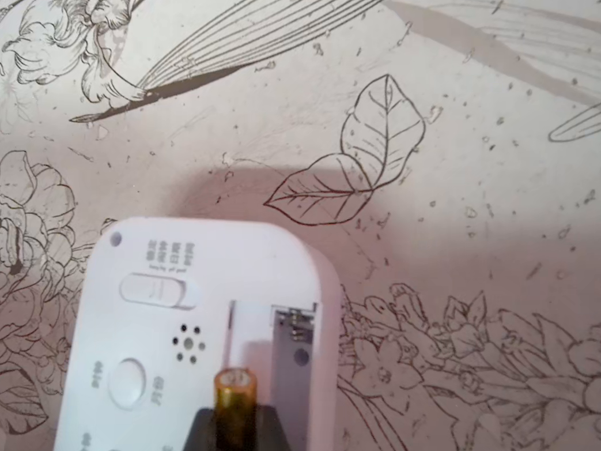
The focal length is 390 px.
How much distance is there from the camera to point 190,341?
103mm

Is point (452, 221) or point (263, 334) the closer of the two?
point (263, 334)

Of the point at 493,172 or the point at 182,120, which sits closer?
the point at 493,172

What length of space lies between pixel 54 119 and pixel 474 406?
0.718 ft

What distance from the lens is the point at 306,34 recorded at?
16.7 centimetres

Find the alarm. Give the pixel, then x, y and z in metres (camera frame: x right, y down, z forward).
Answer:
(146, 428), at (-0.042, 0.051, 0.101)

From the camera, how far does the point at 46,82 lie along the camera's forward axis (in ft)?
0.64

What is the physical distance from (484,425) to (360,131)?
0.10m

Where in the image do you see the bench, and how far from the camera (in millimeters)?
(468, 111), 148 millimeters

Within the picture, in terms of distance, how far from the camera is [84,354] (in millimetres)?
109

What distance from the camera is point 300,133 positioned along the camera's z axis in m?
0.16

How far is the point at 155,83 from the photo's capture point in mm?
179

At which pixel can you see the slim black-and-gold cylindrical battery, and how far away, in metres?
(235,399), 0.088 metres

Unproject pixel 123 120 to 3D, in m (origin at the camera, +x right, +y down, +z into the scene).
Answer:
(-0.088, -0.048, 0.179)

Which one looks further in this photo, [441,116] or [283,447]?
[441,116]

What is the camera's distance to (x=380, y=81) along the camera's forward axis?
6.16 inches

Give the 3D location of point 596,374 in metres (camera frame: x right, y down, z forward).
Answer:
(0.082, 0.039, 0.128)

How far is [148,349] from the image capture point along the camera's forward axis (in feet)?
0.34

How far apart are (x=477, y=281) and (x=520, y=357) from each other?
0.076 ft

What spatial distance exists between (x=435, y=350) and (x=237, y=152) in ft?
0.33
